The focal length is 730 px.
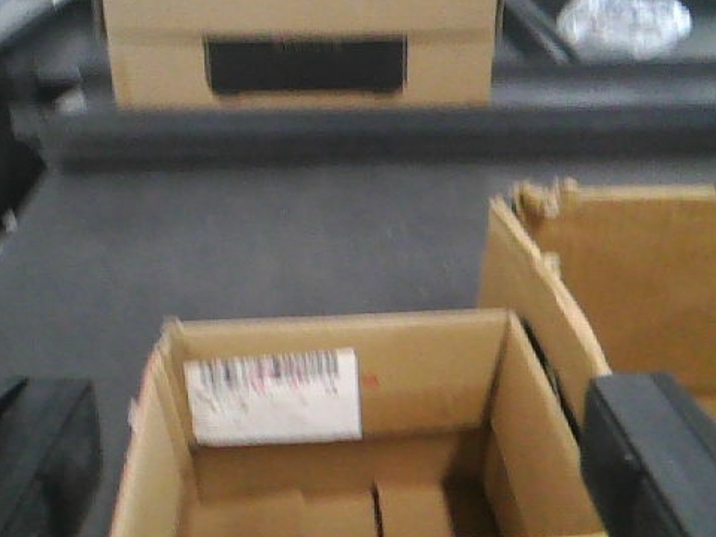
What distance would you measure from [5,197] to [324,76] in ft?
1.738

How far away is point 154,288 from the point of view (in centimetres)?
69.7

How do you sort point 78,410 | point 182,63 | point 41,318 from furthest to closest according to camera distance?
point 182,63 → point 41,318 → point 78,410

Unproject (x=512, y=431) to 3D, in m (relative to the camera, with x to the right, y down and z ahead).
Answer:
(0.088, 0.093, 0.436)

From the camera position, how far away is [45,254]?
0.743 meters

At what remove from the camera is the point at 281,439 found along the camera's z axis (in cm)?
45.3

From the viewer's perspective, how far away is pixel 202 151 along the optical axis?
0.888 metres

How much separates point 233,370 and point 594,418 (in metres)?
0.332

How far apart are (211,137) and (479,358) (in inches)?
21.46

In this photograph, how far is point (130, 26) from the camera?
862 millimetres

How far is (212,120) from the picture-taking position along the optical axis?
0.871 metres

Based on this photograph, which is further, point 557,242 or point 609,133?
point 609,133

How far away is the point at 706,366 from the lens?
0.574 m

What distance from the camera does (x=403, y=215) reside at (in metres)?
0.803

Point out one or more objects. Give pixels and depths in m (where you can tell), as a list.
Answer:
- white barcode label (273,393): 0.426 m
- black band (306,66)

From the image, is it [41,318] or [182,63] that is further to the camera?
[182,63]

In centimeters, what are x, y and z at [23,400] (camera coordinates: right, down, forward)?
(-4.5, 1.8, 9.9)
